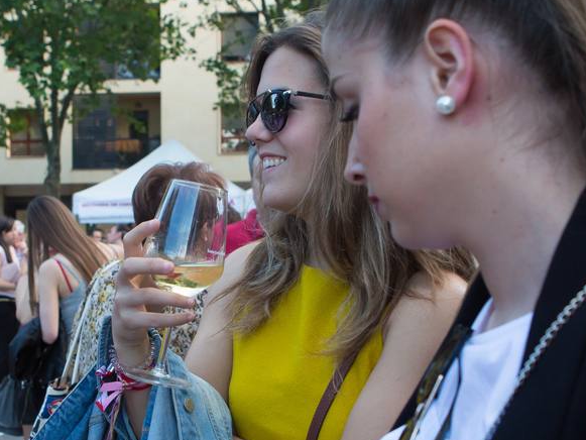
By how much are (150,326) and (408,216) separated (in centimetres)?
102

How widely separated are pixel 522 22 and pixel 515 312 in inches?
17.4

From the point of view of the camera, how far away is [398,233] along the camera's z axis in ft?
5.00

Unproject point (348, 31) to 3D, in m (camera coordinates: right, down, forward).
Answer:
(0.09, -0.31, 1.55)

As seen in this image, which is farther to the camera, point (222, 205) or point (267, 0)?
point (267, 0)

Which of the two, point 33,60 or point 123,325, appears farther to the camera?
point 33,60

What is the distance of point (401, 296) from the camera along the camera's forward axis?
2380mm

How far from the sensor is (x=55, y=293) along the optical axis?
6675 mm

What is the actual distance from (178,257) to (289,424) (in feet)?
1.70

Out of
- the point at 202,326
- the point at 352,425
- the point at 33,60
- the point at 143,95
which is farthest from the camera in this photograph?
the point at 143,95

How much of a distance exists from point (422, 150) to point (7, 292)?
10833 millimetres

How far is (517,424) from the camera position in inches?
49.6

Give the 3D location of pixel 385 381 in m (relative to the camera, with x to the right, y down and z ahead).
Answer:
(0.22, 0.40, 2.22)

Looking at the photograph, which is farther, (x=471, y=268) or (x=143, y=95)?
(x=143, y=95)

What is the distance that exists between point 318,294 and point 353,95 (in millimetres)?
1035

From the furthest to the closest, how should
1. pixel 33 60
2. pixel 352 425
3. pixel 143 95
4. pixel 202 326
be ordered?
pixel 143 95, pixel 33 60, pixel 202 326, pixel 352 425

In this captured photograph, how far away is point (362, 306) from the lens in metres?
2.37

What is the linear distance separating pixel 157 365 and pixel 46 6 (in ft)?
52.8

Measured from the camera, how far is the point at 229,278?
278 cm

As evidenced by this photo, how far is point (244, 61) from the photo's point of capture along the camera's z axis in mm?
21826

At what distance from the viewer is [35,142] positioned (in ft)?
109

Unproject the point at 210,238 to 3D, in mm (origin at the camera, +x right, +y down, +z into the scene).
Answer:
(-220, 50, 2394)

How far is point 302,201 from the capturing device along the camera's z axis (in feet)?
8.29
